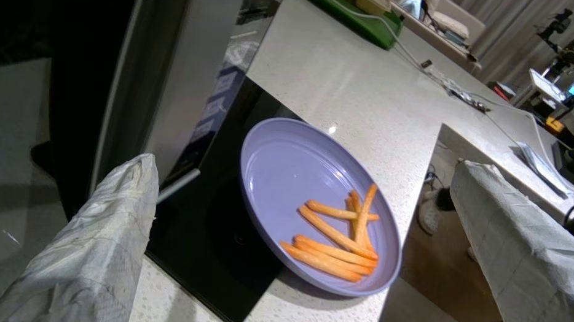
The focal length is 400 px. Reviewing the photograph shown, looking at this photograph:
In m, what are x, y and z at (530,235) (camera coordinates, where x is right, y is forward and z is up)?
(0.053, 0.089, -0.016)

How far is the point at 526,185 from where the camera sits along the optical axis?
2.510ft

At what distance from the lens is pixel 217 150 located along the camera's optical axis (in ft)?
1.285

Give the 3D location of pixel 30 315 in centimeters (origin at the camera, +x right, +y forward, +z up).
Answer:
(-4.3, 6.4, -2.6)

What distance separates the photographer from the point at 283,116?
1.688 feet

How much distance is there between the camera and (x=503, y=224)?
0.096 m

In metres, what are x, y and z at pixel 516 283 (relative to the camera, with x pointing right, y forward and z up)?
(0.051, 0.089, -0.027)

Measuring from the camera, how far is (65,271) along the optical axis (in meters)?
0.071

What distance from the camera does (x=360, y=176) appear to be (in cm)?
46.6

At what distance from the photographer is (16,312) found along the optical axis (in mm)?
64

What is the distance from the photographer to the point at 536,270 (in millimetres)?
83

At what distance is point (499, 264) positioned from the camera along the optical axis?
3.78 inches
